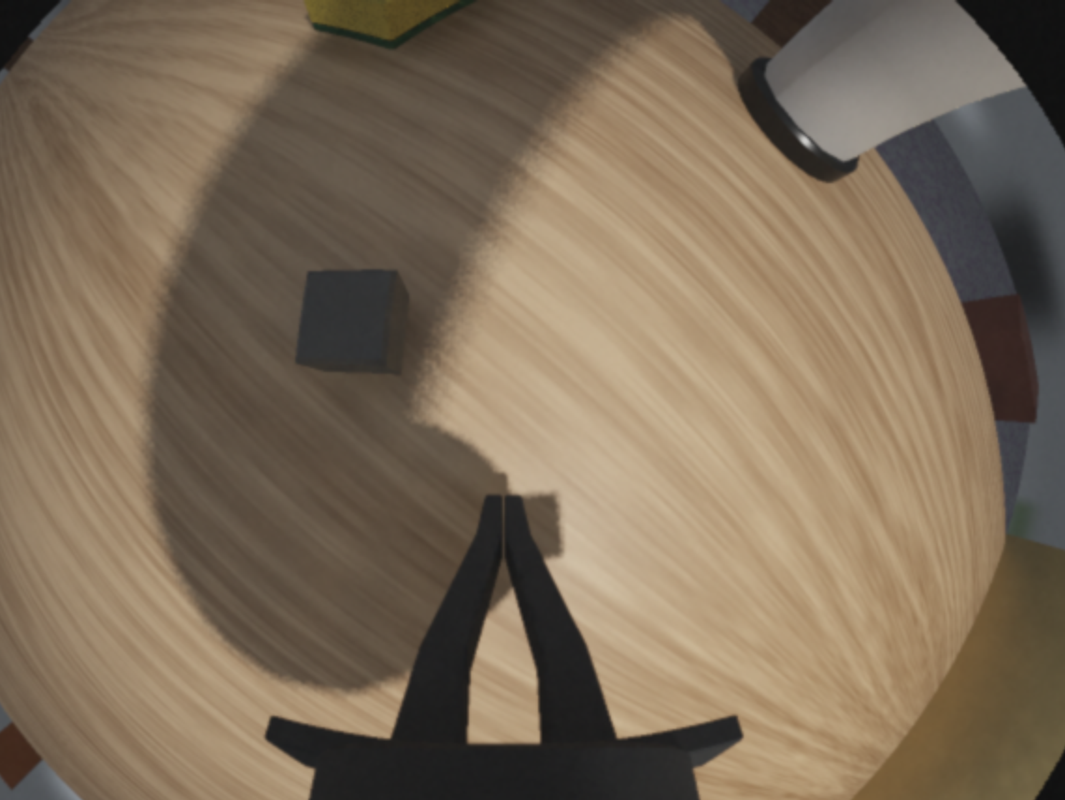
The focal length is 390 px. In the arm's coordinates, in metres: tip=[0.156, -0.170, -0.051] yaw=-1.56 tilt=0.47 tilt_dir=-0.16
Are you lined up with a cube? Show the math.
Cube: pixel (354, 322)
Where the gripper would land: (500, 501)
Error right in the image ~ -0.043 m
Error up in the image ~ 0.056 m
Image right, in the arm's axes = (cos(yaw), sin(yaw)) = (cos(-1.56), sin(-1.56)) = (0.011, -1.000)
Image up, in the arm's axes = (-sin(yaw), cos(yaw)) = (1.000, 0.011)
Move = error right * image right + error up * image up = -0.043 * (0.011, -1.000) + 0.056 * (1.000, 0.011) = (0.056, 0.044) m
Goal = tip + move = (0.156, -0.170) + (0.056, 0.044) = (0.212, -0.126) m
Distance to move = sqrt(0.056**2 + 0.044**2) = 0.071 m
Lined up (within 0.02 m)? 0.071 >= 0.02, so no
